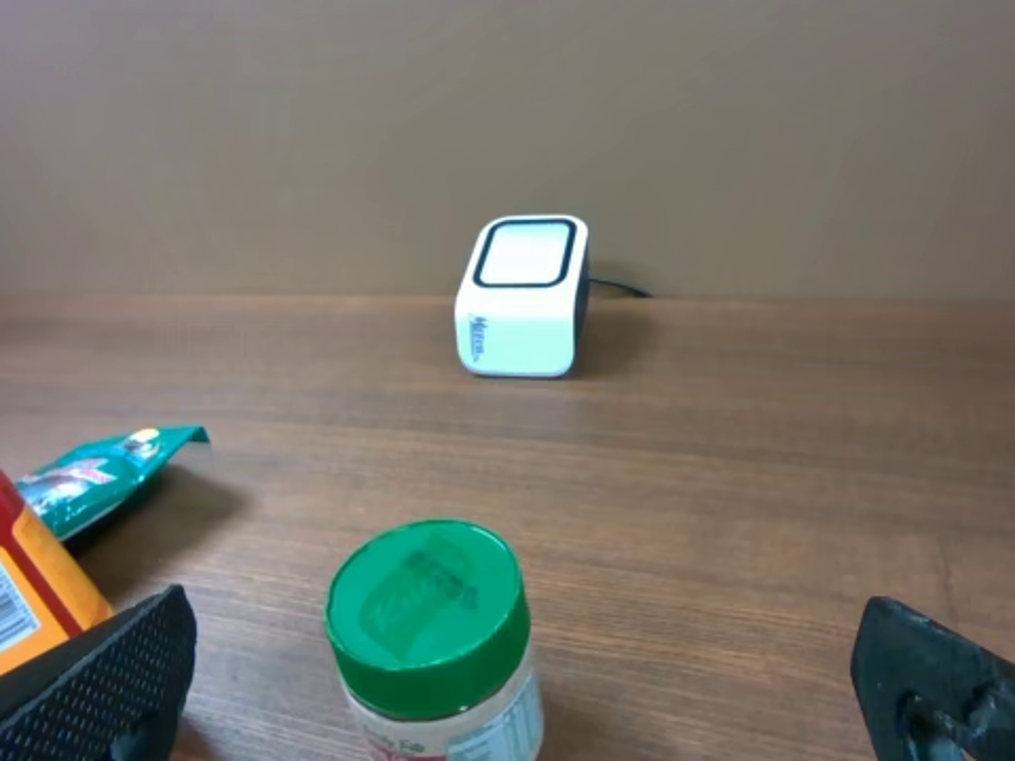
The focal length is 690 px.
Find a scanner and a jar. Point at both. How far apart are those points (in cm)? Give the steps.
Scanner: pixel (525, 299), depth: about 50.2 cm
Jar: pixel (430, 643), depth: about 20.4 cm
Gap across the image: about 14.0 cm
Depth gap = 50.2 - 20.4 = 29.8 cm
Total distance = sqrt(gap across the image^2 + depth gap^2) = sqrt(14.0^2 + 29.8^2) = 32.9 cm
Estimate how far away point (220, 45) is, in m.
0.620
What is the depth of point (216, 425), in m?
0.507
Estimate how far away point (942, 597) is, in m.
0.304
